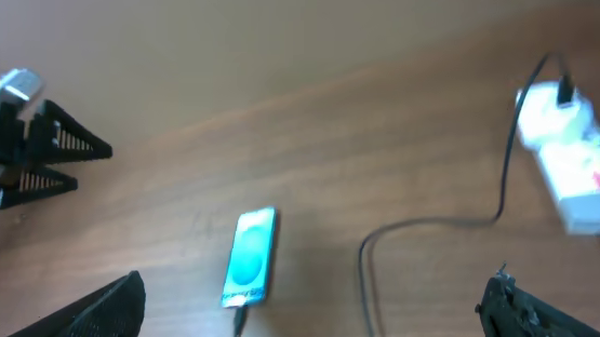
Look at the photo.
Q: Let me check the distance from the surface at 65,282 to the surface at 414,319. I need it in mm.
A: They're about 640 mm apart.
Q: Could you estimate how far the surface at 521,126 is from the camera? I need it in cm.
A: The camera is 40.3 cm from the surface at 521,126.
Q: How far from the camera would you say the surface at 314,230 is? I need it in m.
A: Maybe 0.496 m.
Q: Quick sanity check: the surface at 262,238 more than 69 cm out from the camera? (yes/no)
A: no
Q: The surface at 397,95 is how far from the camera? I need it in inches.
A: I'd estimate 23.7 in.
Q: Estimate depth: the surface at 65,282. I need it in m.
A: The surface at 65,282 sits about 0.669 m away.
